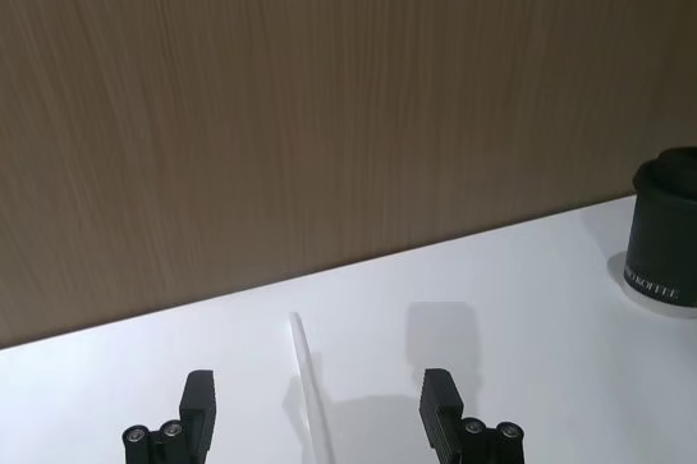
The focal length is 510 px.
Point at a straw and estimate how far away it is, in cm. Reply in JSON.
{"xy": [312, 396], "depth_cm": 32.9}
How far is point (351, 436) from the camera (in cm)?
30.0
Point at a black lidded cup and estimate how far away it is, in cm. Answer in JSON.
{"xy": [673, 249], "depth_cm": 34.3}
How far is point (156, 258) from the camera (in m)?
0.403
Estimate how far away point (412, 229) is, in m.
0.476
